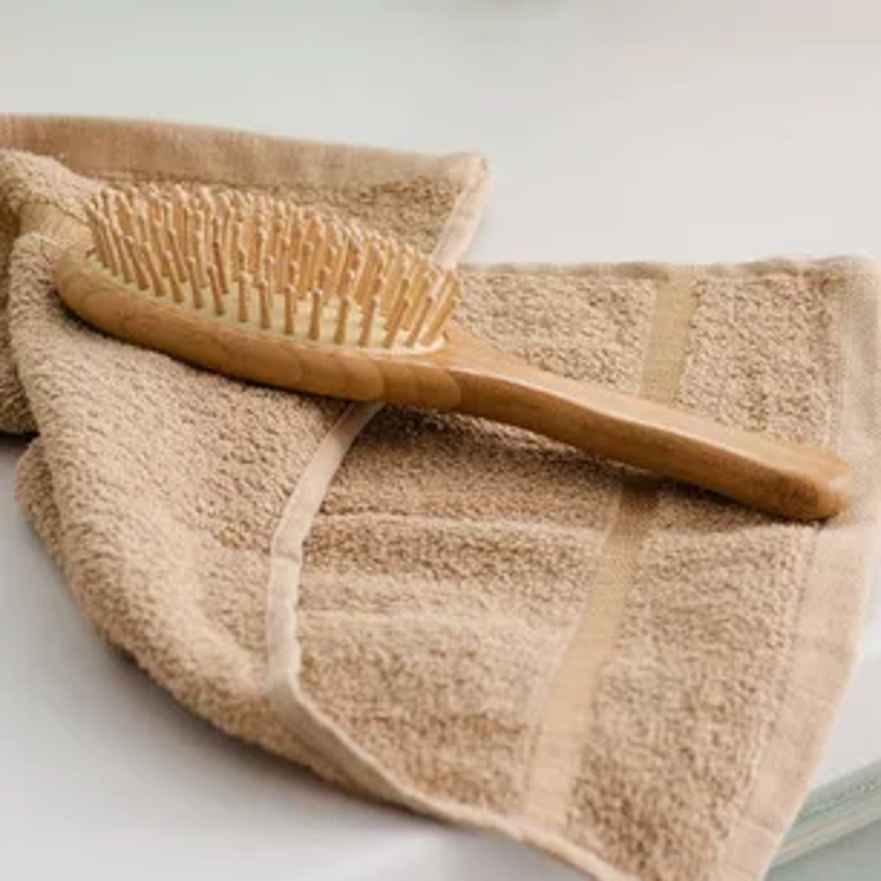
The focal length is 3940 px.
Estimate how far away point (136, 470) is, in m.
1.03
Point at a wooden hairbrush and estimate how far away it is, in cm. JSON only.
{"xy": [384, 338], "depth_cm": 105.9}
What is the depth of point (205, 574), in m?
1.01
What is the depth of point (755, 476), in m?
1.03
